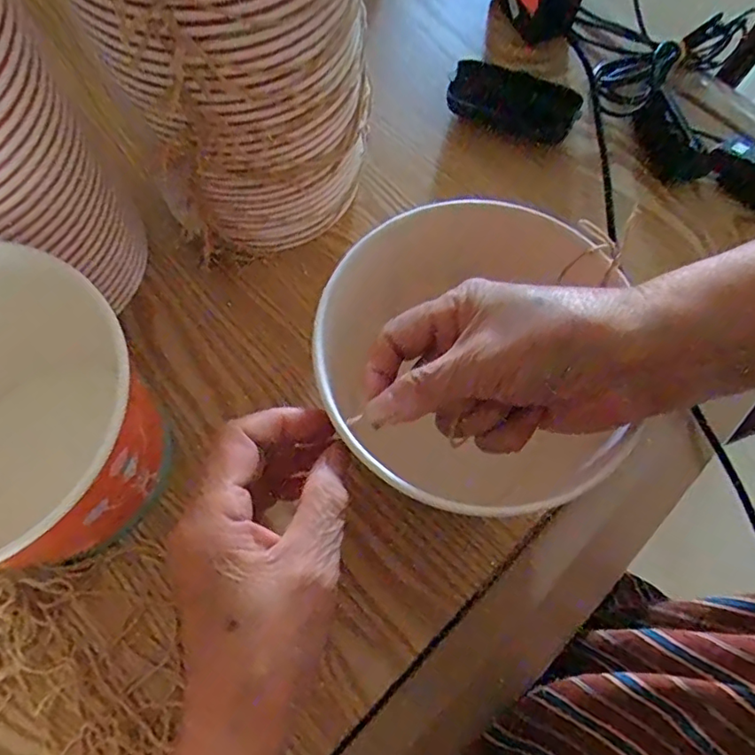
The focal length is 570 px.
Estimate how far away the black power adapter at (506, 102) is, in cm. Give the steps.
Edges: (450, 82), (574, 123)
Actual size ~ 11.4 cm
Size in pixels = sqrt((574 - 450)**2 + (123 - 82)**2) = 131 px
Distance = focal length * actual size / size in pixels = 570 * 11.4 / 131 = 49.6 cm
